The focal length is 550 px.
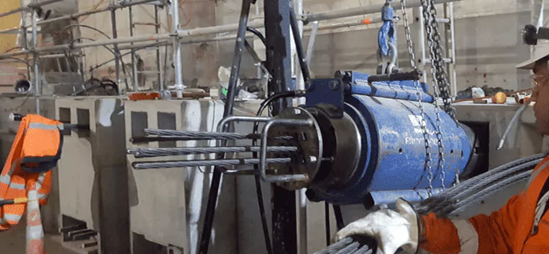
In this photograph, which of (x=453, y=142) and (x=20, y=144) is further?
(x=20, y=144)

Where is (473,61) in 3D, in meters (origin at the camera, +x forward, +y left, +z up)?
(5.75, -2.17, 0.72)

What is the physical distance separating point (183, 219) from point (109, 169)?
67.0 inches

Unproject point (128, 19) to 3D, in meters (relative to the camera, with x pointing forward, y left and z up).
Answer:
(11.03, 2.76, 2.05)

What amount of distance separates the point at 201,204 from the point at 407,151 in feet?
9.16

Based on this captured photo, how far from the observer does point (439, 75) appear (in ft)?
6.90

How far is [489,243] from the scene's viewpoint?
1947 mm

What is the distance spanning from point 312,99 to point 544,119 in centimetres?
98

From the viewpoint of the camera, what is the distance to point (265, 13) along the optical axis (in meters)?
2.85

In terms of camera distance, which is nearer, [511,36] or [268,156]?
[268,156]

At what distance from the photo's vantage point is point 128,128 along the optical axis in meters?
5.38

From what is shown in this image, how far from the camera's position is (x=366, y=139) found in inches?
80.7

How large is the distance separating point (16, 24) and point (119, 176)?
9.88 metres

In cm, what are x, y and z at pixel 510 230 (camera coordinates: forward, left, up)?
(193, -88, -39)

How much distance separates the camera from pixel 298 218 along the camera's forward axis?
3754mm

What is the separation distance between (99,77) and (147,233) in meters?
8.14

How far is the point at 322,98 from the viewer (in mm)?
2287

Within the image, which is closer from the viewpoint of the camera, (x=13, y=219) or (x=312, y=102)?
(x=312, y=102)

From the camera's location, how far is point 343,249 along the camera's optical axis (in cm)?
185

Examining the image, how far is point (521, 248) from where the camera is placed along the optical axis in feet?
5.57

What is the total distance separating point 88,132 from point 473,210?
16.1 feet

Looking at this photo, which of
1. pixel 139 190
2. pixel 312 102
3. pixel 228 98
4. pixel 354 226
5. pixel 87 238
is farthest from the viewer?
pixel 87 238

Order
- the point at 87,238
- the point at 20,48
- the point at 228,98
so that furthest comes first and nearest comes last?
1. the point at 20,48
2. the point at 87,238
3. the point at 228,98
